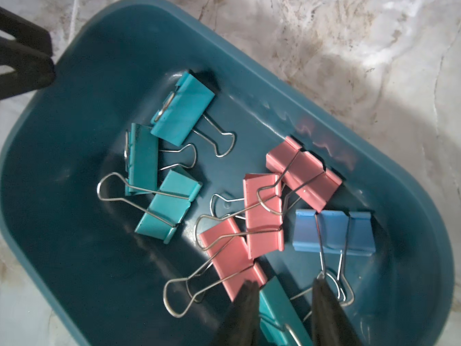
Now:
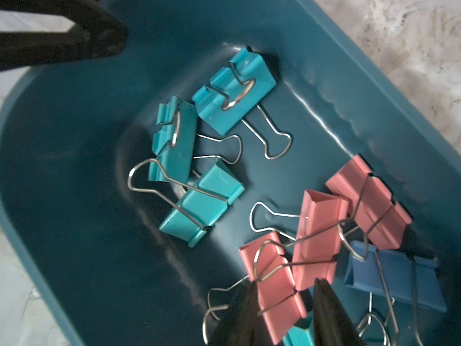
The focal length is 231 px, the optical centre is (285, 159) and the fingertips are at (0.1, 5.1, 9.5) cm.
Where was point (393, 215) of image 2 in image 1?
[325, 179]
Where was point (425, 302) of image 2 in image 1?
[357, 246]
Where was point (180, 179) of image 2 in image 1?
[148, 188]
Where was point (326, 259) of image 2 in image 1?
[272, 229]
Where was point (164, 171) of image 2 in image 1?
[129, 182]
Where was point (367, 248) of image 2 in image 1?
[309, 213]
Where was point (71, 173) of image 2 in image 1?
[62, 199]
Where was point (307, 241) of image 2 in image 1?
[247, 213]
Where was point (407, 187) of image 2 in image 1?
[332, 154]
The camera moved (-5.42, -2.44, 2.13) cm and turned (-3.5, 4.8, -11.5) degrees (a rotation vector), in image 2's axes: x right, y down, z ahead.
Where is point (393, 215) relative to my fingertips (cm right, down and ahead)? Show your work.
In image 1: (325, 179)
Lens distortion: small
Without the rotation = (325, 179) rotated by (3.5, -4.8, 11.5) degrees = (302, 170)
Parallax in x = 302 - 393 = -91 px
Pixels from centre = 302 - 285 = 17 px
Depth = (focal length * move right - pixels from centre * move ahead) / parallax = (231 * (-5.42) - 17 * 2.13) / (-91) = (-1252.02 - 36.21) / (-91) = -1288.23 / (-91) = 14.2 cm
Right of the camera: about 6.7 cm
Down from the camera: about 3.2 cm
Offset = (right, down, depth) - fingertips = (6.7, 3.2, 14.2) - (0.1, 5.1, 9.5) = (6.6, -1.9, 4.7) cm
Between the fingers? no
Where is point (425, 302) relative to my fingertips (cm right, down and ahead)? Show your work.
In image 1: (357, 246)
Lens distortion: small
Without the rotation = (357, 246) rotated by (3.5, -4.8, 11.5) degrees = (319, 239)
Parallax in x = 319 - 425 = -106 px
Pixels from centre = 319 - 285 = 34 px
Depth = (focal length * move right - pixels from centre * move ahead) / parallax = (231 * (-5.42) - 34 * 2.13) / (-106) = (-1252.02 - 72.42) / (-106) = -1324.44 / (-106) = 12.5 cm
Right of the camera: about 7.6 cm
Down from the camera: about 7.2 cm
Offset = (right, down, depth) - fingertips = (7.6, 7.2, 12.5) - (0.1, 5.1, 9.5) = (7.5, 2.1, 3.0) cm
Between the fingers? no
